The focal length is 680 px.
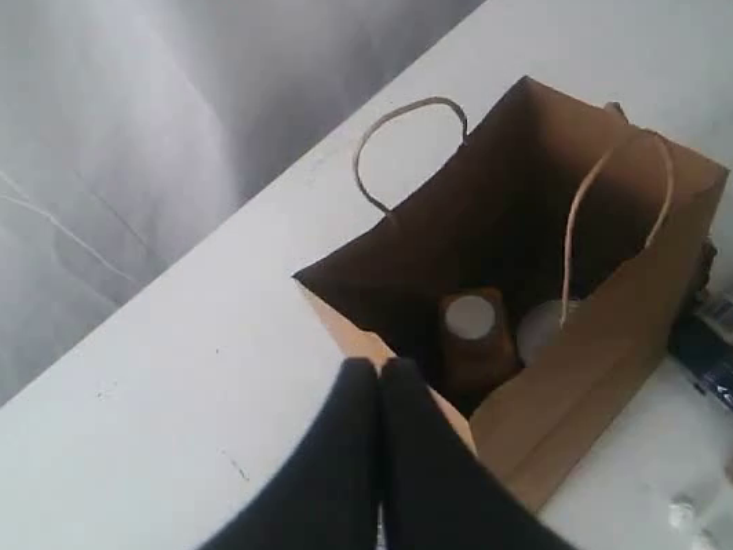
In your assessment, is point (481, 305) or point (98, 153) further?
point (98, 153)

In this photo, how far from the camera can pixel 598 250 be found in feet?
1.777

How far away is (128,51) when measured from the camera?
713 millimetres

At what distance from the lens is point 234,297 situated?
30.20 inches

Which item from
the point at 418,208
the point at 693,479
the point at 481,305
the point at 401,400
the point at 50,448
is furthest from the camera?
the point at 50,448

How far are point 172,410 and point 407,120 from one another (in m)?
0.435

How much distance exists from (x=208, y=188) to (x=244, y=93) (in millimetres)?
139

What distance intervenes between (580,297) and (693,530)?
0.198m

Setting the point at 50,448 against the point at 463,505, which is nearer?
the point at 463,505

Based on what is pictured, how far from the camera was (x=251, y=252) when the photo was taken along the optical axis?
31.29 inches

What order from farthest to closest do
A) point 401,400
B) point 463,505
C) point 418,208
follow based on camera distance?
point 418,208 > point 401,400 > point 463,505

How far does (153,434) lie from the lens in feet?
2.303

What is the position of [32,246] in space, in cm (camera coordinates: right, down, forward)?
(-38.6, -3.4, 79.1)

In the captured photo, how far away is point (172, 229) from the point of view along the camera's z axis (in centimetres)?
90.3

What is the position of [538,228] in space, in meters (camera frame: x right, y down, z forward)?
(0.148, -0.040, 0.582)

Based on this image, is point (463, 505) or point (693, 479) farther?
point (693, 479)

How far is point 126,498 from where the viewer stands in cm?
67.3

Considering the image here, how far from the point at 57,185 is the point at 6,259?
0.105m

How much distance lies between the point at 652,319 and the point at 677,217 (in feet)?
0.413

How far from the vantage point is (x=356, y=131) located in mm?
855

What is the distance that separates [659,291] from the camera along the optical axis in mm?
444

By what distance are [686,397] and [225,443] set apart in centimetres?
42.4

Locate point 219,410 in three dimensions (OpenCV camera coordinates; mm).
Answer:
(-148, 135, 696)
